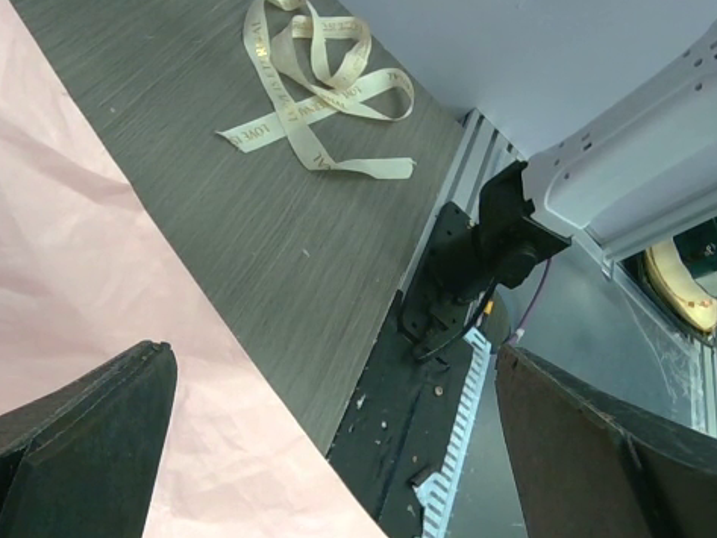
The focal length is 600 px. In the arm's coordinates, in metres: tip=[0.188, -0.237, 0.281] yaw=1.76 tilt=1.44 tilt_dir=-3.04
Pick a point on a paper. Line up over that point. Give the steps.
Paper: at (17, 265)
Spot straight below the gripper: (76, 510)
Error right in the picture ≈ -0.069 m
Error up in the picture ≈ 0.091 m
Picture right, in the arm's axes = (cos(yaw), sin(yaw)) = (cos(1.76), sin(1.76)) = (-0.188, 0.982)
Picture up, in the arm's axes = (-sin(yaw), cos(yaw)) = (-0.982, -0.188)
Move = error right × picture right + error up × picture up = -0.069 × (-0.188, 0.982) + 0.091 × (-0.982, -0.188) = (-0.076, -0.085) m
Goal = tip + move = (0.188, -0.237) + (-0.076, -0.085) = (0.112, -0.322) m
Distance to move = √((-0.076)² + (-0.085)²) = 0.114 m
Lined up already (within 0.02 m)? 0.114 ≥ 0.02, so no
